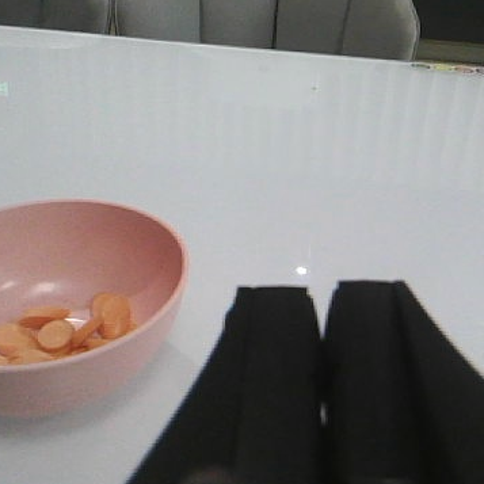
The distance between the lens and the bowl at (x=56, y=252) is 37.1cm.
The bowl at (x=56, y=252) is positioned to the gripper's left.
